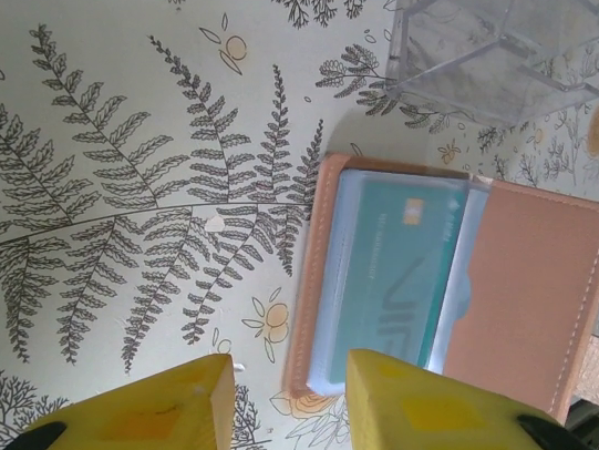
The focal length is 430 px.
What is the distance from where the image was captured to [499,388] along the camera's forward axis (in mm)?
184

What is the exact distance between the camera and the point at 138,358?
140mm

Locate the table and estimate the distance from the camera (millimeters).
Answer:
(92, 170), 119 millimeters

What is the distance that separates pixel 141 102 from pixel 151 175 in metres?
0.022

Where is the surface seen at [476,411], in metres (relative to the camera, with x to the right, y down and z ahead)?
(0.027, 0.028, 0.067)

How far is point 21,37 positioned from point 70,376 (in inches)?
3.75

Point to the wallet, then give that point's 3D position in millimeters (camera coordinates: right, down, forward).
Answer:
(528,293), at (92, 27, 176)

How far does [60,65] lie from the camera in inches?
4.25

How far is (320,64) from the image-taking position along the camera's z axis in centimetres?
15.9

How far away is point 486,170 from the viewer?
0.247 metres

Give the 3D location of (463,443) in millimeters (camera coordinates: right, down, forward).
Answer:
(22, 29, 59)

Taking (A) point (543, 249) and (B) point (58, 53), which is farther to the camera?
(A) point (543, 249)

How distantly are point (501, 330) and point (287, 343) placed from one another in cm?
9.0

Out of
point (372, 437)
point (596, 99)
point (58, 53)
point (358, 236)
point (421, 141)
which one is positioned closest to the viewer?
point (372, 437)

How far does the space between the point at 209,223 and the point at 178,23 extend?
0.063 metres

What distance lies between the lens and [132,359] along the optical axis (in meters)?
0.138

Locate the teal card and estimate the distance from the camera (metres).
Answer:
(395, 269), 0.183 metres

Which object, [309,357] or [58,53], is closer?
[58,53]

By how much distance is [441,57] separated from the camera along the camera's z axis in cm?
19.9

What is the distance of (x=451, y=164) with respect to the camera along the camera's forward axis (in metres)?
0.224
